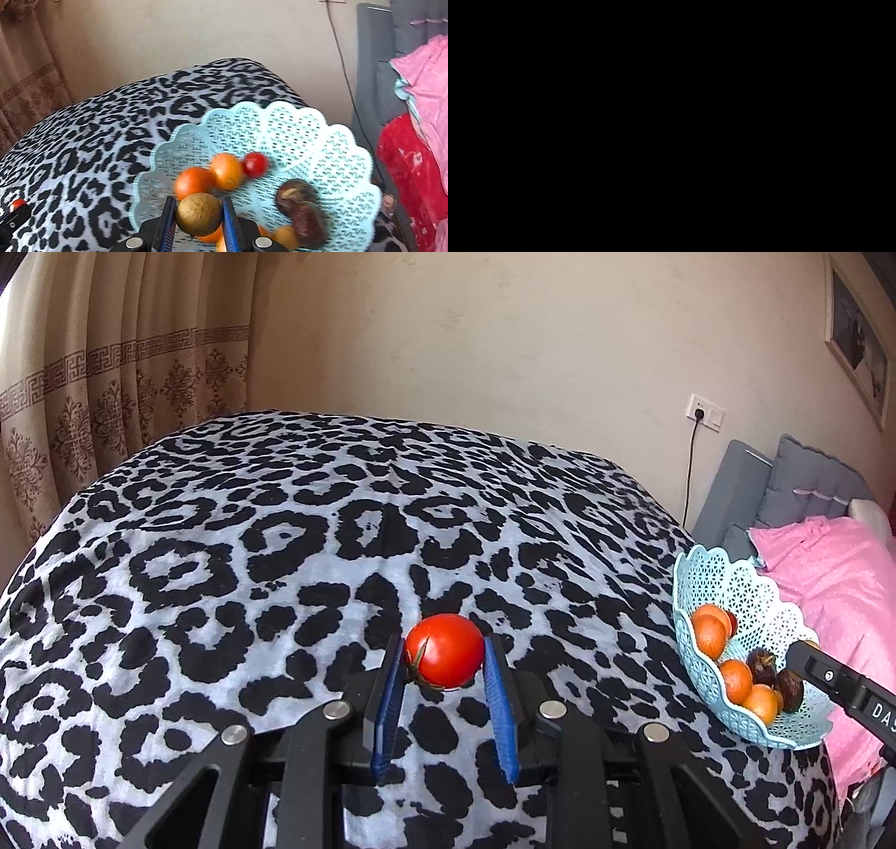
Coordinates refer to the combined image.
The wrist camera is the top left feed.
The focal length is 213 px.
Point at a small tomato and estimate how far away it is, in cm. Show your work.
Position in the image: (255, 164)
Endpoints: (252, 152), (258, 176)
Size in pixels = √((258 − 252)² + (176 − 152)²) = 25 px
Physical size ≈ 2.7 cm
Depth = focal length × physical size / size in pixels = 213 × 2.7 / 25 = 23.0 cm
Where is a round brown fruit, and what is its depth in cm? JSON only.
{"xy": [198, 214], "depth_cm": 10.7}
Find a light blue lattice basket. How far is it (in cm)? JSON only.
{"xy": [320, 138], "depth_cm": 20.1}
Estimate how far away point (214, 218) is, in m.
0.109
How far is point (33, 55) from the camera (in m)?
0.855
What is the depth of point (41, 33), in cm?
82.6
